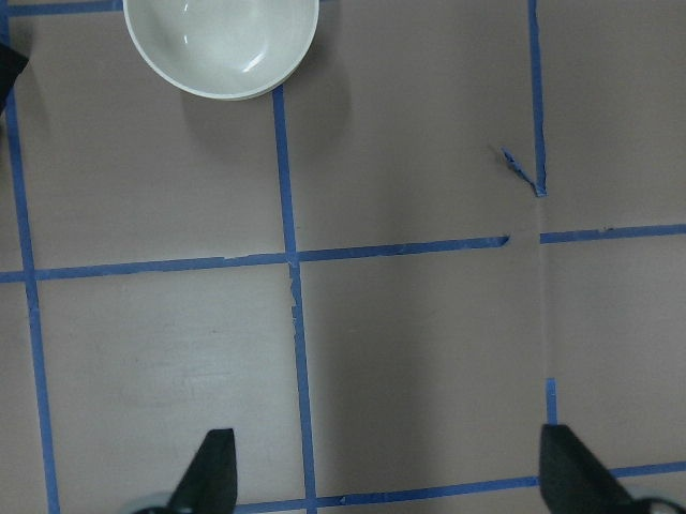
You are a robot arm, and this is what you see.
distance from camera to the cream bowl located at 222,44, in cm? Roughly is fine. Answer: 44 cm
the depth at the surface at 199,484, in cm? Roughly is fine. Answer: 12 cm
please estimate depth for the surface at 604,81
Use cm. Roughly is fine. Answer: 47 cm
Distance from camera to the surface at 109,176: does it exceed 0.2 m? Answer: yes
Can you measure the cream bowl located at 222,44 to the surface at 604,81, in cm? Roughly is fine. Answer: 36 cm
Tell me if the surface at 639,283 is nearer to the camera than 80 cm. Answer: yes
